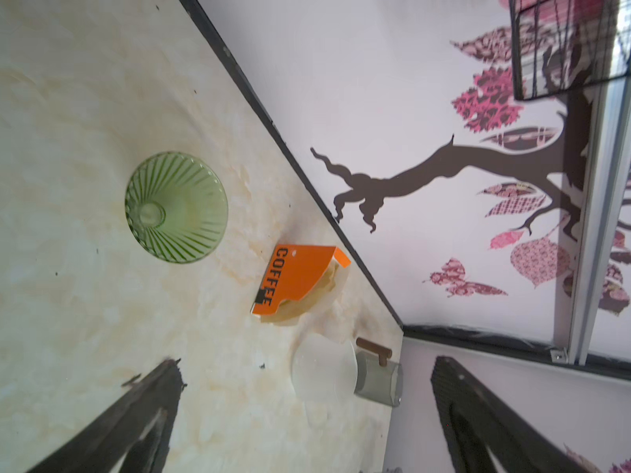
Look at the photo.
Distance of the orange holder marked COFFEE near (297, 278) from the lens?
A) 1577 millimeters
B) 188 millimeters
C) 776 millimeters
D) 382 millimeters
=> D
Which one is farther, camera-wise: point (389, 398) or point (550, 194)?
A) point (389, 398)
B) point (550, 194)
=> A
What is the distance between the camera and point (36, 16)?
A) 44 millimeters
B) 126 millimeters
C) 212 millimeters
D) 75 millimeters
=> C
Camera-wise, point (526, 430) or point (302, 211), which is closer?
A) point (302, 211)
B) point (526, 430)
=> B
